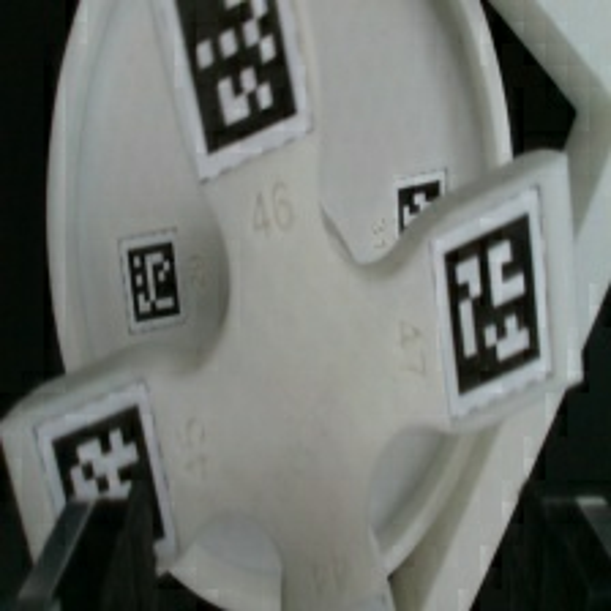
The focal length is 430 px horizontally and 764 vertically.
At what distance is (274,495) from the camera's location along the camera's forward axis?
0.328 feet

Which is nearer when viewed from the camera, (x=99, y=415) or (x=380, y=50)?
(x=99, y=415)

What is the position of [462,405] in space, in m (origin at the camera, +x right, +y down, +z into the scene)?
(0.036, 0.014, 0.101)

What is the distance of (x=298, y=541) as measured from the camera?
0.335ft

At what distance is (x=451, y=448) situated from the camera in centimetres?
21.3

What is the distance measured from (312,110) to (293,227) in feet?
0.047

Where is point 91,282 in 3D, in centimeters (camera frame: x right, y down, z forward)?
(-9.8, -0.5, 19.4)

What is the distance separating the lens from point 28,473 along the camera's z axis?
97mm

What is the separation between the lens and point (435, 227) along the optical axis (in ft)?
0.314

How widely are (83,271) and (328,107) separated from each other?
0.117 metres

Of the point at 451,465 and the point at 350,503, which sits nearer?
the point at 350,503

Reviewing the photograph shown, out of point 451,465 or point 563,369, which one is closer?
point 563,369

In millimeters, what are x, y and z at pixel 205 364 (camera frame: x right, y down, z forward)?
(-23, 8, 96)

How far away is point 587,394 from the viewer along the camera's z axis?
227 millimetres

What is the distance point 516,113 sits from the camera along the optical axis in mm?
204

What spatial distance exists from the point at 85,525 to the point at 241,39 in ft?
0.189

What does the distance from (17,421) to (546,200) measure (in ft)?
0.395

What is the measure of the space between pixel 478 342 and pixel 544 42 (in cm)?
12.9

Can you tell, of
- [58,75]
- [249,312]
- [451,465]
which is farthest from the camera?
[451,465]

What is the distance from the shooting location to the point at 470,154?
201 millimetres

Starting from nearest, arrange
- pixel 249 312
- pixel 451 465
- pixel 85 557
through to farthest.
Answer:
1. pixel 85 557
2. pixel 249 312
3. pixel 451 465

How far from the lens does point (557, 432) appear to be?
0.751 feet

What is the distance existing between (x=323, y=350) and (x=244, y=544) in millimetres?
144
